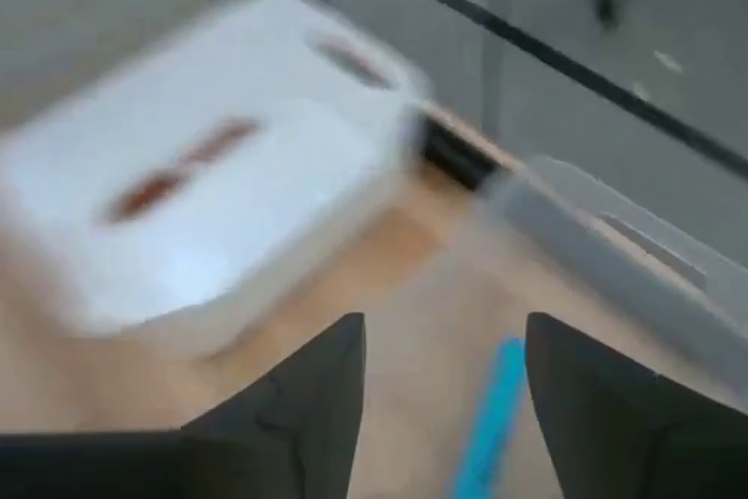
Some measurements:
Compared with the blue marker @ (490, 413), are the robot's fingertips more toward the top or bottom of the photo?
Top.
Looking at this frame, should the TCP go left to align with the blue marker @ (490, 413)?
No.
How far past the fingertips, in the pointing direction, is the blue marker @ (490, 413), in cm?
10.2
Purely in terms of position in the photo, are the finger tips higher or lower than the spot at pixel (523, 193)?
Lower.
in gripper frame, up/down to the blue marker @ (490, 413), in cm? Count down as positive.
10.5
